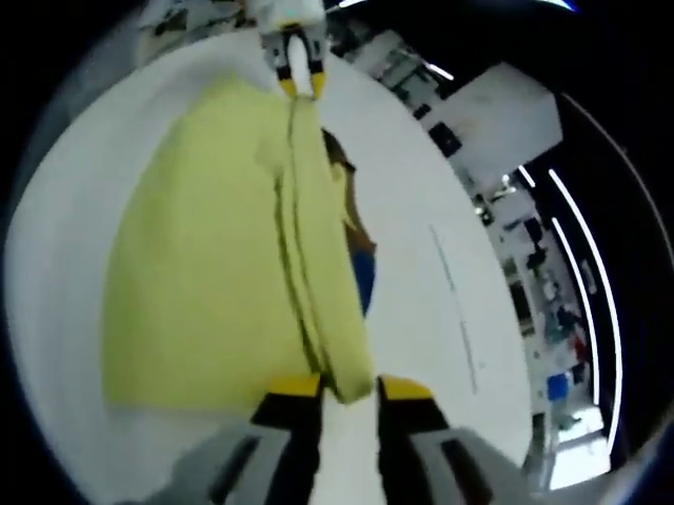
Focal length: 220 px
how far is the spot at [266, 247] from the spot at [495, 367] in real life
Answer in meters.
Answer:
about 0.468 meters
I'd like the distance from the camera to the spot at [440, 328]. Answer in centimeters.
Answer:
about 25.8 centimeters
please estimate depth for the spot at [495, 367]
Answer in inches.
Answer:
about 13.7 inches
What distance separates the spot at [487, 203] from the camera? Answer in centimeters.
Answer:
about 196.8 centimeters
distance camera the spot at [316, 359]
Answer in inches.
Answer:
about 5.3 inches
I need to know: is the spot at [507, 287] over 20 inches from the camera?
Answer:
yes
